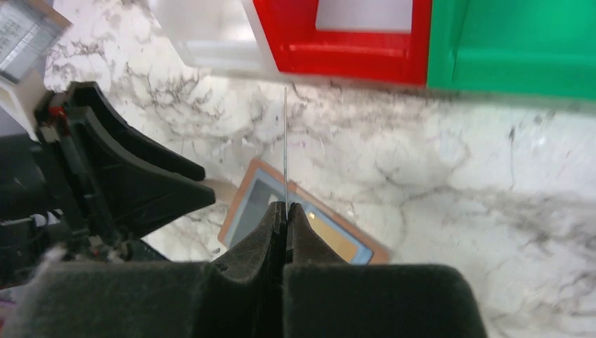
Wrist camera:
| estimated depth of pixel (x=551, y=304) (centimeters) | 19.7 |
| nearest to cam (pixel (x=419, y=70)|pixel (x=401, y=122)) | pixel (x=419, y=70) |
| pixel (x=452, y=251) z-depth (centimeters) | 22.6 |
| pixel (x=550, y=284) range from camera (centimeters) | 19.7 |
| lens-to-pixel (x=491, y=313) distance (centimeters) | 21.4 |
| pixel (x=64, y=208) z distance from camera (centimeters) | 19.7 |
